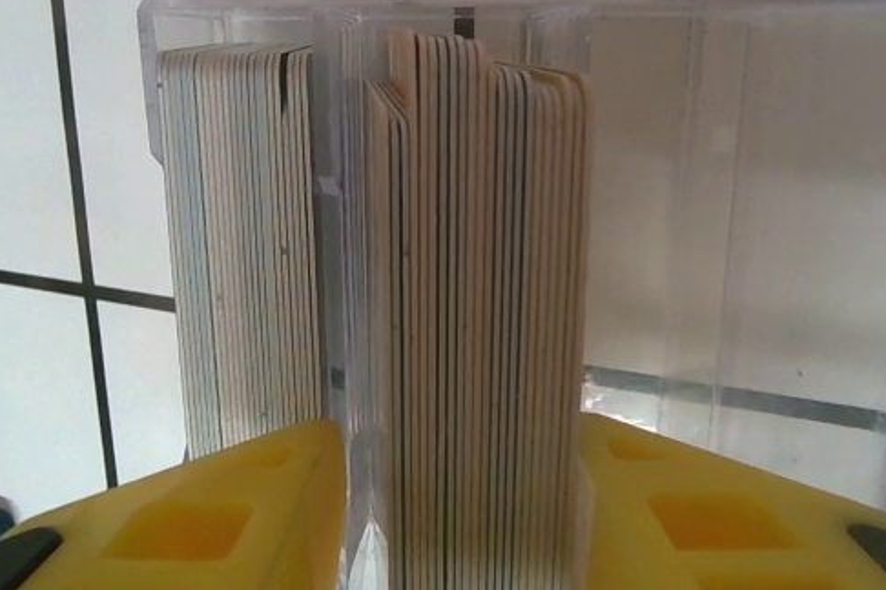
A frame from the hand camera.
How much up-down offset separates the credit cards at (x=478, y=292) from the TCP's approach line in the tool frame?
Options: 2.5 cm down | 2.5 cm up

2.5 cm up

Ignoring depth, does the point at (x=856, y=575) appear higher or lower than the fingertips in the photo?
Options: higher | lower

lower

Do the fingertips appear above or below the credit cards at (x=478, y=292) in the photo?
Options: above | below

below

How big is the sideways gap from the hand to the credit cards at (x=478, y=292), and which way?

0.3 cm to the right

